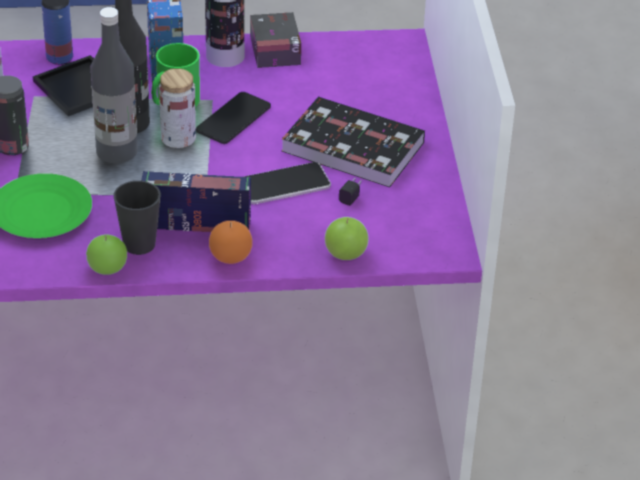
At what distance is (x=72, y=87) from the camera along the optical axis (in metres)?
3.462

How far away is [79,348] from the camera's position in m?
3.792

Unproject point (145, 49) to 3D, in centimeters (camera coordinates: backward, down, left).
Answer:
(-326.9, -34.3, 31.4)

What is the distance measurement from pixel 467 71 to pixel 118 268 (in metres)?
0.699

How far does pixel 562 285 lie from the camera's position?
3.983m

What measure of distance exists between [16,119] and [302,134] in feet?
1.698

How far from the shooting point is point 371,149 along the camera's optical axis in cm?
330.0

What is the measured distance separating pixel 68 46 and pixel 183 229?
0.556 meters

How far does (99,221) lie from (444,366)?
79.4 cm

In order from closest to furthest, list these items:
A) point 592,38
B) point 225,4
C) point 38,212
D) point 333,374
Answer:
point 38,212, point 225,4, point 333,374, point 592,38

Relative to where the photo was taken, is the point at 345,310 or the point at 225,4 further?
the point at 345,310

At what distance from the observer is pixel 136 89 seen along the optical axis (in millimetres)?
3299

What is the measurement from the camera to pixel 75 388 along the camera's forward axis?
370.3cm

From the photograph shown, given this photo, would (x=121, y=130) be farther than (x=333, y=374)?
No

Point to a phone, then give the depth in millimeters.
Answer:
(288, 182), 3255 millimeters

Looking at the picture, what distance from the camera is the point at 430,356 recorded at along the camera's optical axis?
374.8 cm

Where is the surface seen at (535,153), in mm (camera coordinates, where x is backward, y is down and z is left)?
(-4339, -207, -515)

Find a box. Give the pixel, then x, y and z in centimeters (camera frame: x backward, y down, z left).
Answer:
[200, 200], at (-311.1, -6.8, 20.5)

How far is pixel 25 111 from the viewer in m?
3.265
